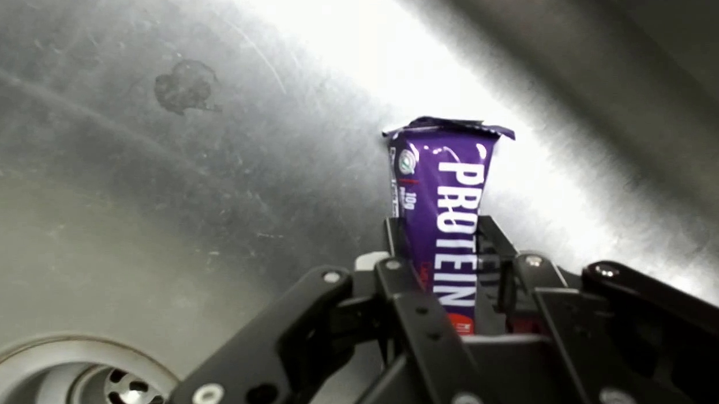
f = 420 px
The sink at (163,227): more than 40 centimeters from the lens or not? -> No
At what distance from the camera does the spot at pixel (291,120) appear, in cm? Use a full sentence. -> The spot at pixel (291,120) has a depth from the camera of 17.3 centimeters.
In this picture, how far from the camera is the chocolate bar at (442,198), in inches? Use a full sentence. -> The chocolate bar at (442,198) sits 6.1 inches from the camera.
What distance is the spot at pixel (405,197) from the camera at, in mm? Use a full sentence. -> From the viewpoint of this photo, the spot at pixel (405,197) is 158 millimeters away.
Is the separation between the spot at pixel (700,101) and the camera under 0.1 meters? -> No
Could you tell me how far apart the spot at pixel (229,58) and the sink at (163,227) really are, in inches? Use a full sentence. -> Taking depth into account, the spot at pixel (229,58) and the sink at (163,227) are 2.9 inches apart.
